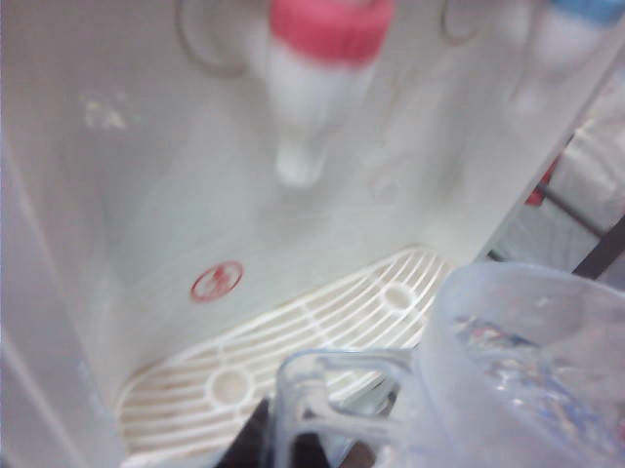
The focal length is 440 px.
How far are the ribbed drip tray seen at (266,353) and the red tap seen at (317,68) from each other?

approximately 19.0 cm

How far are point (521,355) and point (112,141) from each other?

approximately 14.1 cm

How far are point (354,60) and point (259,293) from each other?

approximately 16.9 cm

How far are point (253,95) and point (410,163) from each other?

approximately 11.8 cm

which of the red tap seen at (317,68) and the ribbed drip tray seen at (266,353) does the camera see from farther away

the ribbed drip tray

what depth is point (410,163) at

approximately 24.0 cm

